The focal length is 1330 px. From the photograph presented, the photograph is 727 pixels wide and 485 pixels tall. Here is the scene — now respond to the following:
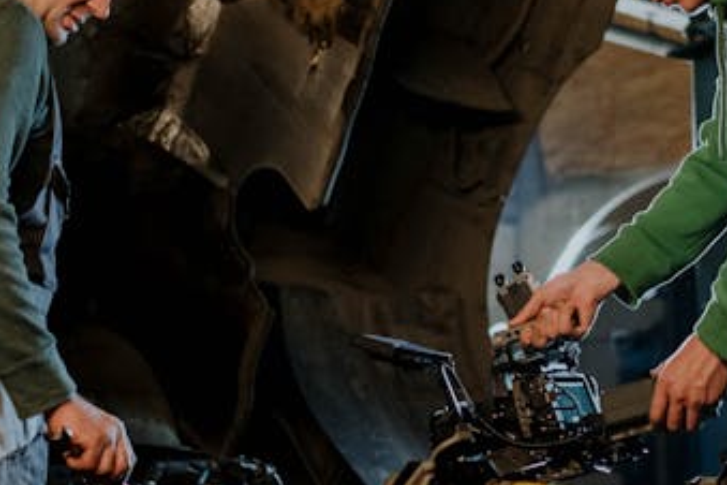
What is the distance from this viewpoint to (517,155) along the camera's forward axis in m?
3.55

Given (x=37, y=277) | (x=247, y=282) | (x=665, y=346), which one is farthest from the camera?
(x=665, y=346)

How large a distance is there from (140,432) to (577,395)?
1040 millimetres

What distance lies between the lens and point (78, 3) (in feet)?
7.46

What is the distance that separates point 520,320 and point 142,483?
77cm

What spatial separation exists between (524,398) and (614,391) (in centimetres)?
16

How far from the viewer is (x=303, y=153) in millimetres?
3078

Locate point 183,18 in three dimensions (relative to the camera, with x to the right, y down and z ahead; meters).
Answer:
(-0.40, -0.51, 3.04)

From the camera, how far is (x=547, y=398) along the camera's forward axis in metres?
2.17

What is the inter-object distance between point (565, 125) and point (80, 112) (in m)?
5.92

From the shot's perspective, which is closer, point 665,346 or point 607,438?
point 607,438

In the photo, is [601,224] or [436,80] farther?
[601,224]

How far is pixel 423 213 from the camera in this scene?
360 cm

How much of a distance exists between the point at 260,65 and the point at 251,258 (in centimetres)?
48

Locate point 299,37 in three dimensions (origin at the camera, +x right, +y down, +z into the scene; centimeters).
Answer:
(-15, -48, 310)

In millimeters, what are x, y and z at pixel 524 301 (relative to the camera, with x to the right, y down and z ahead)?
(307, 113, 2532)

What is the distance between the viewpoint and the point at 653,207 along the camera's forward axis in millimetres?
2456

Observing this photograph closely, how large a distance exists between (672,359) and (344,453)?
136 cm

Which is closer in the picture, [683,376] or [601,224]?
[683,376]

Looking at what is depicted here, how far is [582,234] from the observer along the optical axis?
21.2 feet

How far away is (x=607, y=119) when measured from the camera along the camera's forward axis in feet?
27.4

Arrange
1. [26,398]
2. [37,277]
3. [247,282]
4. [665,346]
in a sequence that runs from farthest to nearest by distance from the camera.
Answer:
1. [665,346]
2. [247,282]
3. [37,277]
4. [26,398]

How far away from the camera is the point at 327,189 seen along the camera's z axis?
3.07 meters
